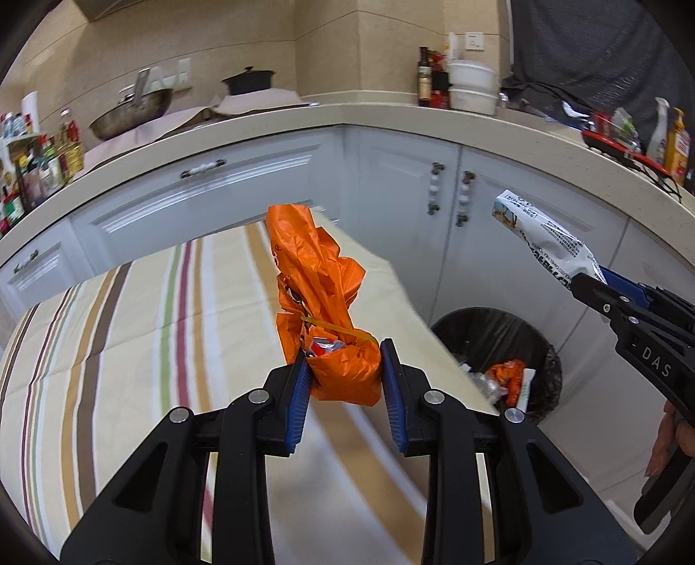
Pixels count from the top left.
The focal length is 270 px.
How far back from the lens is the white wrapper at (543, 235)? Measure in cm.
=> Maybe 15 centimetres.
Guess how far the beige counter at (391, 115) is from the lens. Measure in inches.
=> Roughly 20 inches from the viewpoint.
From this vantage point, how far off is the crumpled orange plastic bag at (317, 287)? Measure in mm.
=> 101 millimetres, roughly.
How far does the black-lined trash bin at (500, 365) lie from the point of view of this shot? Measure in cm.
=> Roughly 44 centimetres from the viewpoint.
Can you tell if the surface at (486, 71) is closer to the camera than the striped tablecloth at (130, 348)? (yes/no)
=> No
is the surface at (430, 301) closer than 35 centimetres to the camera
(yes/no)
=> No
